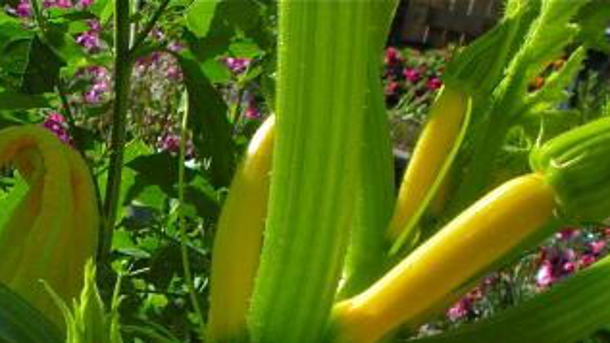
Prompt: Quick check: width of the squash blossom seen at (45,218), in metres?
Response: 0.050

Prompt: In this image, is the yellow squash seen at (241,237) narrower than 0.048 metres? Answer yes or no.
Response: Yes

Prompt: How big is the plant stem seen at (183,220) along its longest side, in metres?
Response: 0.134

